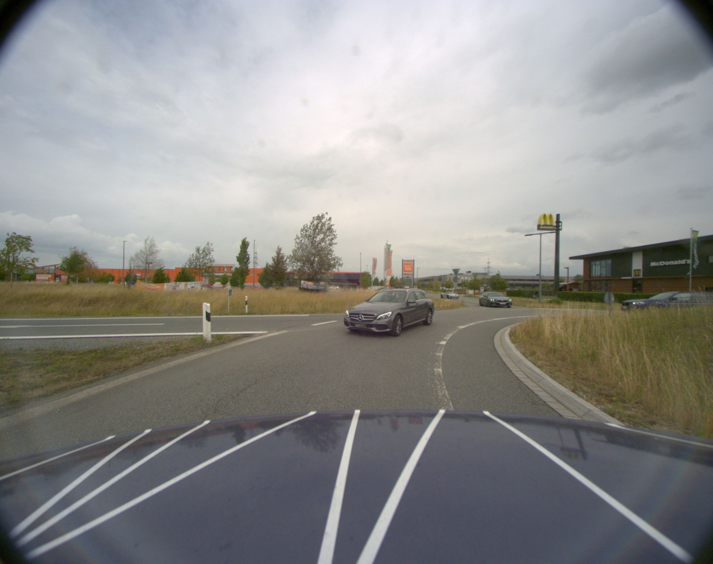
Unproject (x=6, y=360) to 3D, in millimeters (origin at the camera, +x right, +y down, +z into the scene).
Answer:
(-7904, 1701, 5636)

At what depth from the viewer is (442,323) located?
1139 centimetres

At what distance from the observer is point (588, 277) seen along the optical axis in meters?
55.3

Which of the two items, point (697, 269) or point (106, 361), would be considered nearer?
point (106, 361)

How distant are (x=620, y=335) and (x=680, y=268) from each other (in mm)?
52785

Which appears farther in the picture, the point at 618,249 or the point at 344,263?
the point at 618,249

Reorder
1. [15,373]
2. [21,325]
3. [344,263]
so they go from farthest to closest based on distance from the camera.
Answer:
[344,263] → [21,325] → [15,373]

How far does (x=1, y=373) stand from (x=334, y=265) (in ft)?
90.3

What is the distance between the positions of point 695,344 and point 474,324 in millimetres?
6188

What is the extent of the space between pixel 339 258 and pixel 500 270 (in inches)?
1254

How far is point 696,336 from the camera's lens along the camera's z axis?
5.49 metres

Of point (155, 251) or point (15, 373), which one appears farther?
point (155, 251)

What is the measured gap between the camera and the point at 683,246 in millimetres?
37541

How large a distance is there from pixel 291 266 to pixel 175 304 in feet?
48.9

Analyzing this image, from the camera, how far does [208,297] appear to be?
69.5 ft

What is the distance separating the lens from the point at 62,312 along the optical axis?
15341 mm

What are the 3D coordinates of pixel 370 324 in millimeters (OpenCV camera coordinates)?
(380, 1157, 7325)

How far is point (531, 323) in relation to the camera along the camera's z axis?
9.64 meters

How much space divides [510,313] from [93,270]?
5404 centimetres

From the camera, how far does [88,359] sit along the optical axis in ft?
18.5

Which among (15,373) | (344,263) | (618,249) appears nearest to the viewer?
(15,373)

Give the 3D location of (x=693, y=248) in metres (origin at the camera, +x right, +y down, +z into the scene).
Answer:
(44.84, -4.81, 33.46)

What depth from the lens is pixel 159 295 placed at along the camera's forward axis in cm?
1964
